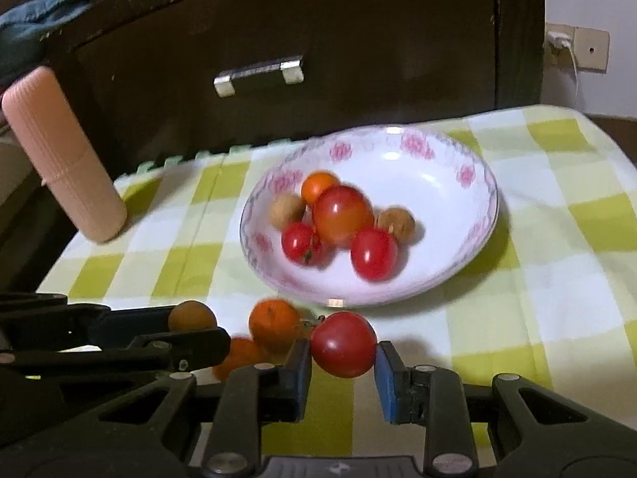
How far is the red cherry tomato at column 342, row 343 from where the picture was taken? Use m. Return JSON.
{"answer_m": 0.140}
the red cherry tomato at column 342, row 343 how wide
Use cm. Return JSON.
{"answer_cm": 2.5}
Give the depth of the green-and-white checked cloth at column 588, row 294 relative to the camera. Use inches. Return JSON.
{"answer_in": 8.1}
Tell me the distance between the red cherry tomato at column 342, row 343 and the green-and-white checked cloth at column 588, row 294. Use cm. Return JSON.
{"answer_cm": 17.1}
